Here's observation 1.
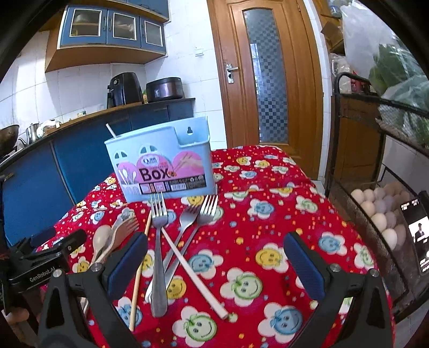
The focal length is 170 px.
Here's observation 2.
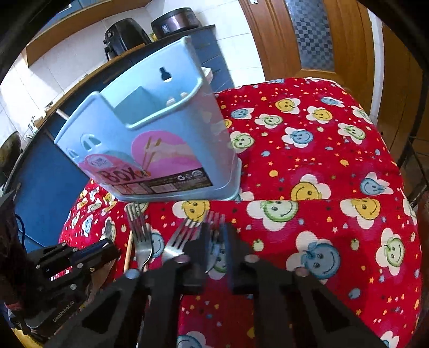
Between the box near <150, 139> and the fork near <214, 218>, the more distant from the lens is the fork.
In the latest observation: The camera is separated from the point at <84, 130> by 0.096 metres.
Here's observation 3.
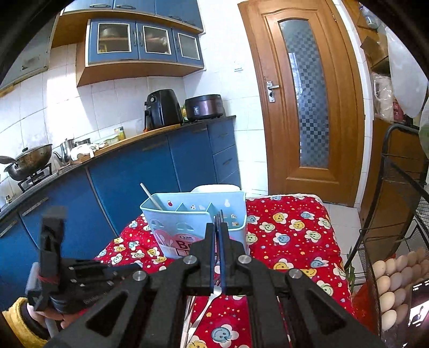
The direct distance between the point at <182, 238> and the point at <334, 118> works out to 1.306 metres.
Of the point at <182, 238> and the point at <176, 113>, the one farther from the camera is the point at <176, 113>.
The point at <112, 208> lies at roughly 0.634 metres from the camera.
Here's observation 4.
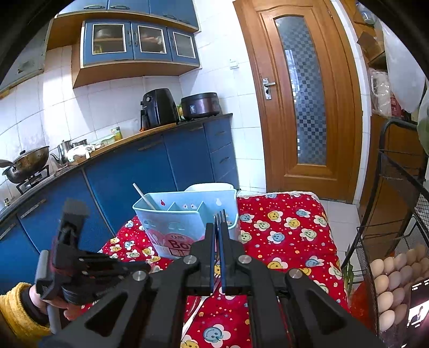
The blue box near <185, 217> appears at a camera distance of 0.247 metres.
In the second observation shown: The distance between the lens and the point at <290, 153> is 0.164 metres.
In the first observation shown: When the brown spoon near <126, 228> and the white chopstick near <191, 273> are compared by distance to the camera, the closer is the white chopstick.
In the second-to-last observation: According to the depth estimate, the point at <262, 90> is 1.130 metres from the camera.
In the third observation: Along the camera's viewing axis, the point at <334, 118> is 0.923 metres out.
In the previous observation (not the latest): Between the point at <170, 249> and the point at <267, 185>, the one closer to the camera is the point at <170, 249>.
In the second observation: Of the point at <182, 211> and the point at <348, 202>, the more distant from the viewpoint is the point at <182, 211>.
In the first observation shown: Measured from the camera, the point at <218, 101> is 1.317 metres away.
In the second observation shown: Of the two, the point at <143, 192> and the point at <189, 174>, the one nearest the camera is the point at <189, 174>.
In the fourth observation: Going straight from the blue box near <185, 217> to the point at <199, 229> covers 0.030 metres.
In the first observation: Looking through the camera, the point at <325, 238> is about 0.156 metres away.
